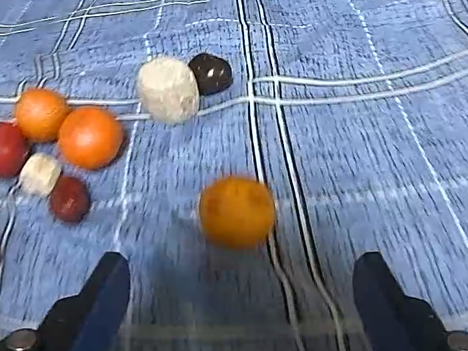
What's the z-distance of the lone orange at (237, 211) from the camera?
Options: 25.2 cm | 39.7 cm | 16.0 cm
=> 16.0 cm
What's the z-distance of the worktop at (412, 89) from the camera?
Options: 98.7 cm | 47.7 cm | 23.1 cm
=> 23.1 cm
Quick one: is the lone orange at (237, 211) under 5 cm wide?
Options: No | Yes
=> Yes
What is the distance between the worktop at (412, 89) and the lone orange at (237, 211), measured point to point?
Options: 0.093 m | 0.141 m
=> 0.141 m
